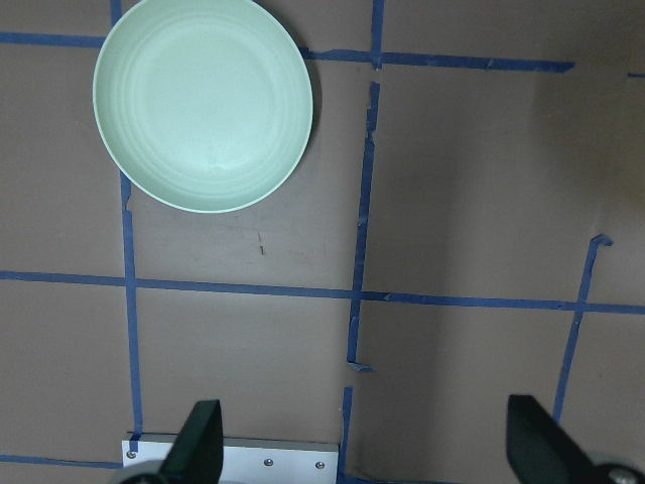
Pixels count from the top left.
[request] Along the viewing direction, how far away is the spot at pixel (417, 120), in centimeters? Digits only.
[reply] 45.4
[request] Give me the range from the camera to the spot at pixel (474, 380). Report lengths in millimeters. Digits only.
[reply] 532
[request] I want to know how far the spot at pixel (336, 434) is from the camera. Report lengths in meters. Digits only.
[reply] 0.554
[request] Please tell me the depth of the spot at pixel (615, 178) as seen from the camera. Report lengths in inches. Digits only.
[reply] 18.4
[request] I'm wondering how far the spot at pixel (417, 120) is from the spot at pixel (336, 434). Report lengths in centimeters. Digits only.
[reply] 36.7
